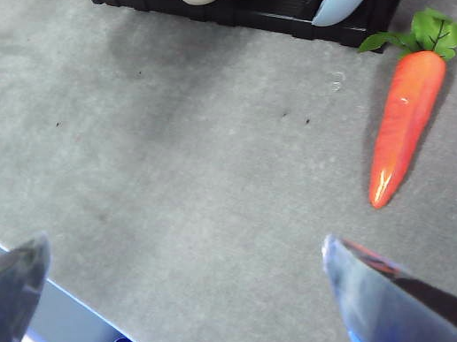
What forward advance puts the fingertips level with the carrot at (x=403, y=126) (cm)? No need to be exact. 20 cm.
In this wrist-cam shot, is the carrot at (x=403, y=126) on the left or the right side of the fingers? Right.
